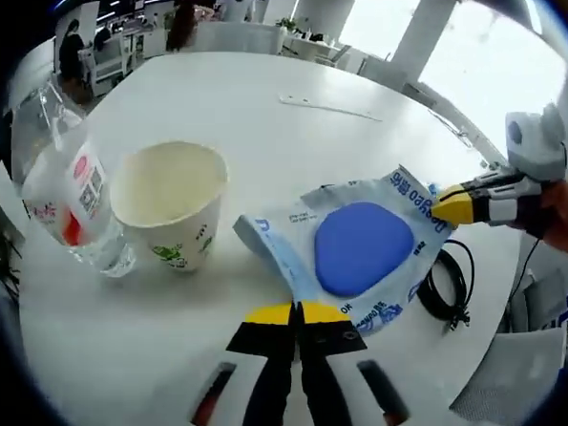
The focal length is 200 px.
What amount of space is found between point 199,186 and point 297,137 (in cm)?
21.1

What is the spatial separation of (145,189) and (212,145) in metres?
0.149

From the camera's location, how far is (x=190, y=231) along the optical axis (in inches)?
3.88

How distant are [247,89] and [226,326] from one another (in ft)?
1.445

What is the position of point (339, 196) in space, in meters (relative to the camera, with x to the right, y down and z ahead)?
(0.055, -0.017, 0.196)

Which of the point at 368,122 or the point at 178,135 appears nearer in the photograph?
the point at 178,135

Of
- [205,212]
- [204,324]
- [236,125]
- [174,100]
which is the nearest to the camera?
[205,212]

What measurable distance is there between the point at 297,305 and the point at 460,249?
315mm

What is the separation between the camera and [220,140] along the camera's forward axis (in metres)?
0.251

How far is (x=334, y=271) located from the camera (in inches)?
6.06

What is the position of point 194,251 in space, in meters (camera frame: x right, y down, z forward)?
(-0.058, 0.024, 0.118)

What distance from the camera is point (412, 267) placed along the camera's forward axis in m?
0.160

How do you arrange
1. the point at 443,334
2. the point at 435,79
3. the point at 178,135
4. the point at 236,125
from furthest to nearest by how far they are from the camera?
the point at 435,79
the point at 236,125
the point at 178,135
the point at 443,334

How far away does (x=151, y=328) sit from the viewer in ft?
0.362

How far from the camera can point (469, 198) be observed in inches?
5.05

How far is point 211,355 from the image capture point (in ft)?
0.367

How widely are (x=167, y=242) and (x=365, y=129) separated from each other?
426mm

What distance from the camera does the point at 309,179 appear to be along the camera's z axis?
243 mm

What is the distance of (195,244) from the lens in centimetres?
11.2

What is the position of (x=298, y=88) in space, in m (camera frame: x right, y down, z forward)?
(0.032, -0.324, 0.453)

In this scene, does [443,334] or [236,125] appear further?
[236,125]

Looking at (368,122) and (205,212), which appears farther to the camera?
(368,122)

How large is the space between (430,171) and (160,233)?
1.617 feet
